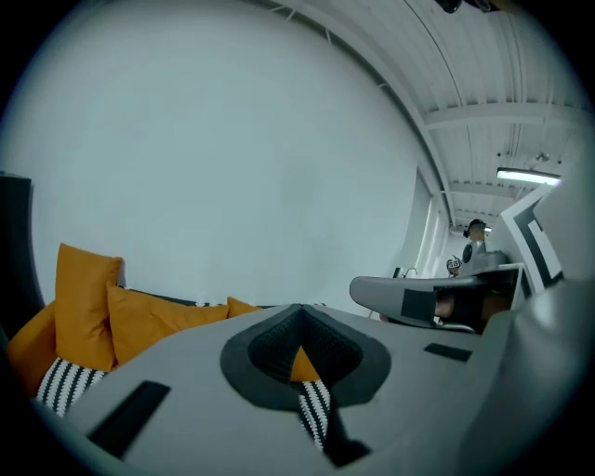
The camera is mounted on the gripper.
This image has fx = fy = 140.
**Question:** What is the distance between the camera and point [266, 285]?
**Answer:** approximately 69.3 cm

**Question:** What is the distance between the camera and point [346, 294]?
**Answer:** approximately 104.1 cm

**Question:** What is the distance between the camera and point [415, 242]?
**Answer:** approximately 194.5 cm

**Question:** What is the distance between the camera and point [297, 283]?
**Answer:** approximately 78.8 cm

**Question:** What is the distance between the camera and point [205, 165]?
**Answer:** approximately 46.6 cm

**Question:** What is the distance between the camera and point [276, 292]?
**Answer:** approximately 72.9 cm

